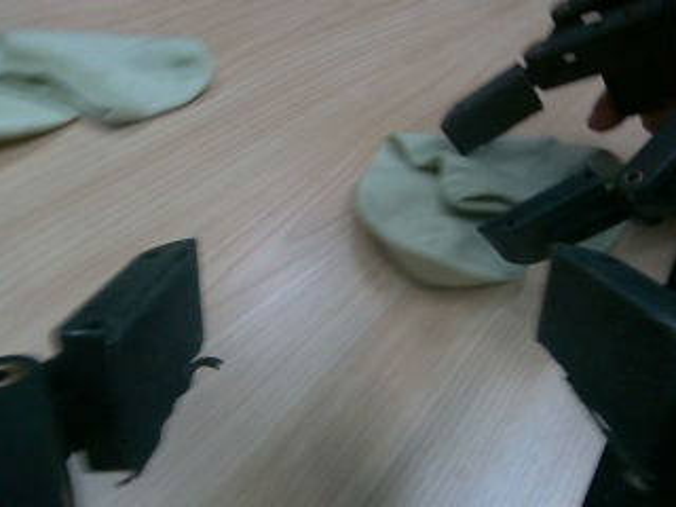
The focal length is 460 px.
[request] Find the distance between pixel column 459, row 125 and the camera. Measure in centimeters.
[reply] About 20.6 centimeters.
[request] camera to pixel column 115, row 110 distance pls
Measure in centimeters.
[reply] About 21.3 centimeters.
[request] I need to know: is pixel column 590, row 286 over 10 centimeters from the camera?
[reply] No.
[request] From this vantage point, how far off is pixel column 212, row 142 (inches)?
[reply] About 8.4 inches.
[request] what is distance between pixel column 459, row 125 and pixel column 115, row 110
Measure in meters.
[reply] About 0.160 meters.
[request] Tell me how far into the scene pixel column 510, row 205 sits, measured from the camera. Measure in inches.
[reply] About 7.5 inches.
